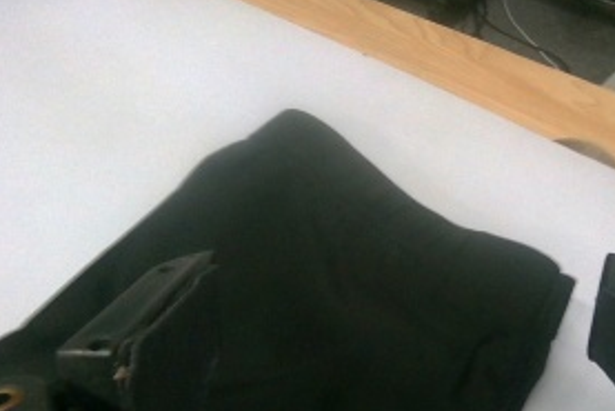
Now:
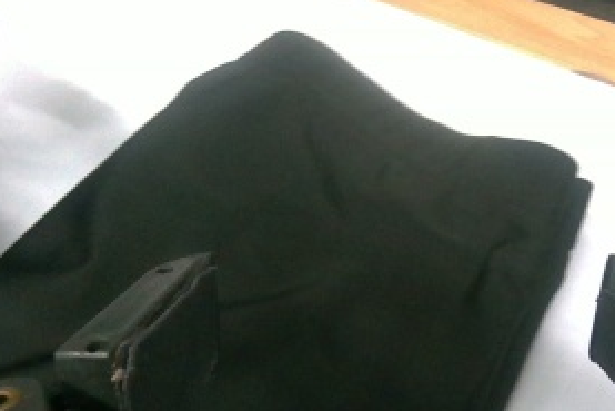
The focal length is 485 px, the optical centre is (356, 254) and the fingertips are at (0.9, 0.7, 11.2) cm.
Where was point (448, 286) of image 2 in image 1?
[437, 378]
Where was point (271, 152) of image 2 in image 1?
[277, 236]
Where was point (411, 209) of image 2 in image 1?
[406, 300]
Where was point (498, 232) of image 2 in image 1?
[485, 327]
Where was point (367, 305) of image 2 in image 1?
[361, 391]
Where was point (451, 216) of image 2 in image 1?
[443, 309]
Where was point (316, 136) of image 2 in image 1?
[320, 222]
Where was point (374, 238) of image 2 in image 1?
[370, 327]
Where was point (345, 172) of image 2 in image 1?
[346, 258]
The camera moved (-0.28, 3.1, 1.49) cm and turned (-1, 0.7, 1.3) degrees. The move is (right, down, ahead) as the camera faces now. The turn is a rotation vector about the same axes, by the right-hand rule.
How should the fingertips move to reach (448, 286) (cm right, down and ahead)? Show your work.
Match in image 1: (437, 378)
Lens distortion: small
Corrected for the turn = (437, 378) rotated by (1, -0.7, -1.3) degrees = (433, 367)
Shift in y = 367 - 286 = 81 px
Pixels from centre = 367 - 254 = 113 px
Depth = (focal length * move down - pixels from centre * move ahead) / shift = (485 * 3.1 - 113 * 1.49) / 81 = (1503.5 - 168.37) / 81 = 1335.13 / 81 = 16.5 cm
Right of the camera = (x - centre x) * depth / focal length = (448 - 356) * 16.5 / 485 = 3.1 cm
Down from the camera = (y - centre y) * depth / focal length = (286 - 254) * 16.5 / 485 = 1.1 cm
From the fingertips = (right, down, depth) - fingertips = (3.1, 1.1, 16.5) - (0.9, 0.7, 11.2) = (2.2, 0.4, 5.3) cm
Is that point where the fingertips would close? no
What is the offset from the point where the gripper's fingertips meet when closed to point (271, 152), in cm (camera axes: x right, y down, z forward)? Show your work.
Match in image 1: (277, 236)
Lens distortion: small
Corrected for the turn = (277, 236) rotated by (1, -0.7, -1.3) degrees = (270, 229)
Shift in y = 229 - 152 = 77 px
Pixels from centre = 229 - 254 = -25 px
Depth = (focal length * move down - pixels from centre * move ahead) / shift = (485 * 3.1 - (-25) * 1.49) / 77 = (1503.5 - (-37.25)) / 77 = 1540.75 / 77 = 20.0 cm
Right of the camera = (x - centre x) * depth / focal length = (271 - 356) * 20.0 / 485 = -3.5 cm
Down from the camera = (y - centre y) * depth / focal length = (152 - 254) * 20.0 / 485 = -4.2 cm
From the fingertips = (right, down, depth) - fingertips = (-3.5, -4.2, 20.0) - (0.9, 0.7, 11.2) = (-4.4, -4.9, 8.8) cm
Is that point where the fingertips would close? no
